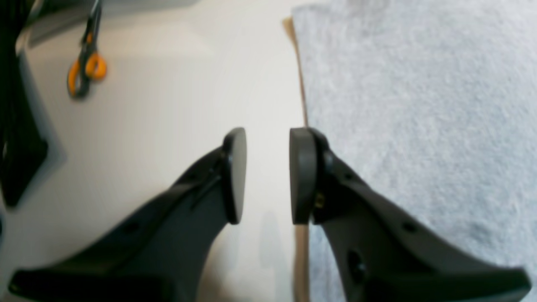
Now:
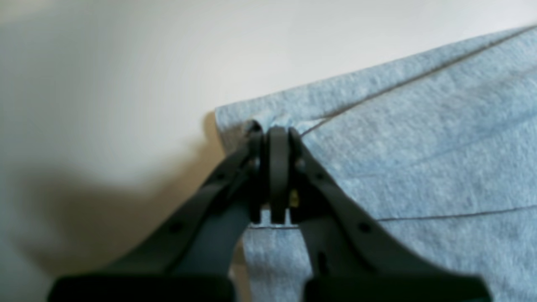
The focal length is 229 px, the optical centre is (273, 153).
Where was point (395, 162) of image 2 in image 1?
[441, 162]
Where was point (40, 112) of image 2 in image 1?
[180, 109]
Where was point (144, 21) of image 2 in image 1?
[267, 63]
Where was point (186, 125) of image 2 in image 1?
[278, 125]
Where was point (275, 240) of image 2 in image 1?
hidden
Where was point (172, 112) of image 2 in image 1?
[271, 116]
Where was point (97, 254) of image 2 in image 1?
hidden
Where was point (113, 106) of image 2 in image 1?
[231, 109]
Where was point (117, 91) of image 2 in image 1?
[237, 100]
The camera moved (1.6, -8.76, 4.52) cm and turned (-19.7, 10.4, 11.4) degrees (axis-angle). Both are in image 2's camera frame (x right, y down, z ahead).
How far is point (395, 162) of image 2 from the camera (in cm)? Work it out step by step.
In image 1: (441, 162)
Lens distortion: small
Corrected for the turn = (441, 162) rotated by (19.7, -10.4, -11.4) degrees = (384, 56)
Parallax in y = 56 - 162 = -106 px
Pixels from centre = 56 - 153 = -97 px
Depth = (focal length * move down - pixels from centre * move ahead) / parallax = (229 * (-8.76) - (-97) * 4.52) / (-106) = (-2006.04 - (-438.44)) / (-106) = -1567.6 / (-106) = 14.8 cm
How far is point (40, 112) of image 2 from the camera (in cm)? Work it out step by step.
In image 1: (180, 109)
Lens distortion: small
Corrected for the turn = (180, 109) rotated by (19.7, -10.4, -11.4) degrees = (92, 38)
Parallax in y = 38 - 112 = -74 px
Pixels from centre = 38 - 153 = -115 px
Depth = (focal length * move down - pixels from centre * move ahead) / parallax = (229 * (-8.76) - (-115) * 4.52) / (-74) = (-2006.04 - (-519.8)) / (-74) = -1486.24 / (-74) = 20.1 cm
